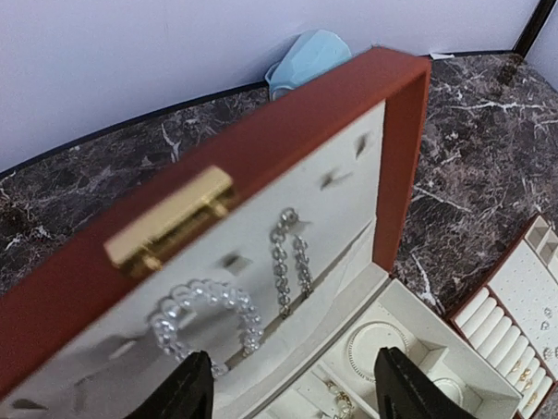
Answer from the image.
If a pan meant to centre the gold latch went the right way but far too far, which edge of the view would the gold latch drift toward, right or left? right
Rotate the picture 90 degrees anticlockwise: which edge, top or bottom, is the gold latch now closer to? bottom
